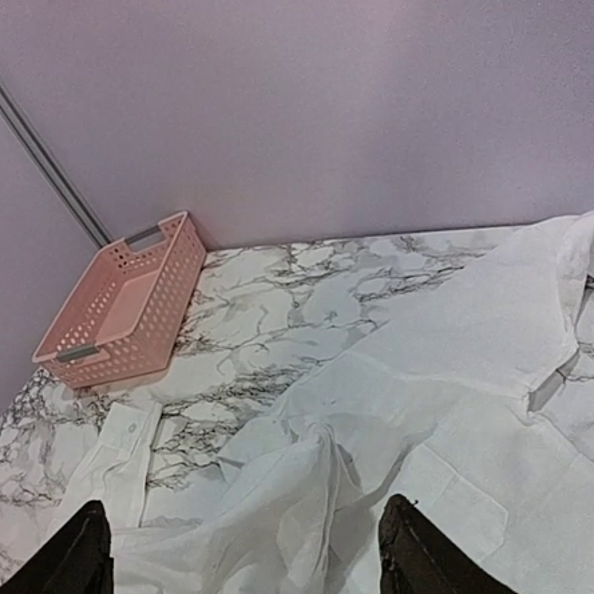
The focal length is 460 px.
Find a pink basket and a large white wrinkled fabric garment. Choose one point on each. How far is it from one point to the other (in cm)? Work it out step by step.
Pink basket: at (98, 316), depth ≈ 77.8 cm
Large white wrinkled fabric garment: at (419, 414), depth ≈ 34.9 cm
Difference across the image ≈ 40.0 cm
Depth difference = 77.8 − 34.9 = 42.9 cm
Straight-line distance = √(difference across the image² + depth difference²) = √(40.0² + 42.9²) = 58.7 cm
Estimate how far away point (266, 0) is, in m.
0.425
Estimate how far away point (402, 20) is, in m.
0.373
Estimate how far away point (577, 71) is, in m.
0.312
